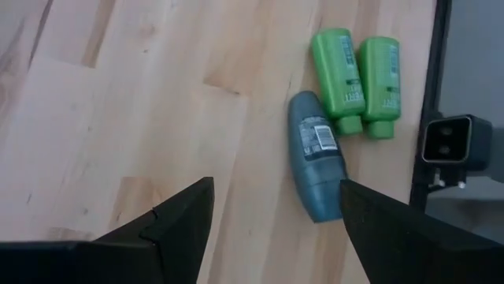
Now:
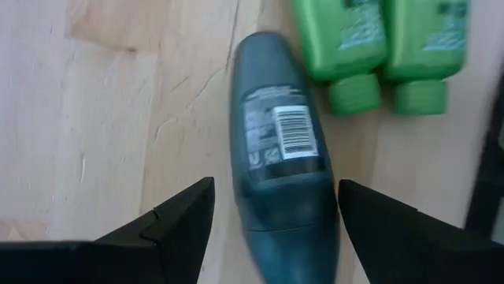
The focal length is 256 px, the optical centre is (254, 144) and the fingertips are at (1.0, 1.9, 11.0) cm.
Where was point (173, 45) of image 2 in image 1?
[257, 93]
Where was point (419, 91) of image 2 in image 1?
[380, 126]
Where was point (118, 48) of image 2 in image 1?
[230, 91]
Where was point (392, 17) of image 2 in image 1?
[367, 90]
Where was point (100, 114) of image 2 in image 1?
[216, 126]
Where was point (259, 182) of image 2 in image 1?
[311, 161]
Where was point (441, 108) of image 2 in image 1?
[391, 136]
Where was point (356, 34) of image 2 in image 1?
[351, 96]
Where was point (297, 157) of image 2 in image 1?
[328, 149]
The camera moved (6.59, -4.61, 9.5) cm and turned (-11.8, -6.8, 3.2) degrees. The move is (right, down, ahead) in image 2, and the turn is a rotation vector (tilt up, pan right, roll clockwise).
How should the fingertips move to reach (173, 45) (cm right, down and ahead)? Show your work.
Match in image 1: (257, 93)
Lens distortion: small
With the camera's turn undone = (257, 93) rotated by (11.8, 6.8, -3.2) degrees = (284, 33)
Parallax in x = 284 − 173 = 111 px
Pixels from centre = 284 − 254 = 30 px
Depth = (focal length × move right − pixels from centre × move ahead) / parallax = (256 × 6.59 − 30 × 9.5) / 111 = (1687.04 − 285) / 111 = 1402.04 / 111 = 12.6 cm
Right of the camera = (x − centre x) × depth / focal length = (173 − 254) × 12.6 / 256 = -4.0 cm
Down from the camera = (y − centre y) × depth / focal length = (45 − 144) × 12.6 / 256 = -4.9 cm
From the fingertips = (right, down, depth) − fingertips = (-4.0, -4.9, 12.6) − (1.0, 1.9, 11.0) = (-5.0, -6.8, 1.6) cm
Between the fingers? no
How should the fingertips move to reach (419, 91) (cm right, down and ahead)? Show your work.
Match in image 1: (380, 126)
Lens distortion: small
With the camera's turn undone = (380, 126) rotated by (11.8, 6.8, -3.2) degrees = (424, 59)
Parallax in y = 59 − 91 = -32 px
Pixels from centre = 59 − 144 = -85 px
Depth = (focal length × move down − pixels from centre × move ahead) / parallax = (256 × (-4.61) − (-85) × 9.5) / (-32) = (-1180.16 − (-807.5)) / (-32) = -372.66 / (-32) = 11.6 cm
Right of the camera = (x − centre x) × depth / focal length = (419 − 254) × 11.6 / 256 = 7.5 cm
Down from the camera = (y − centre y) × depth / focal length = (91 − 144) × 11.6 / 256 = -2.4 cm
From the fingertips = (right, down, depth) − fingertips = (7.5, -2.4, 11.6) − (1.0, 1.9, 11.0) = (6.5, -4.3, 0.6) cm
Between the fingers? no
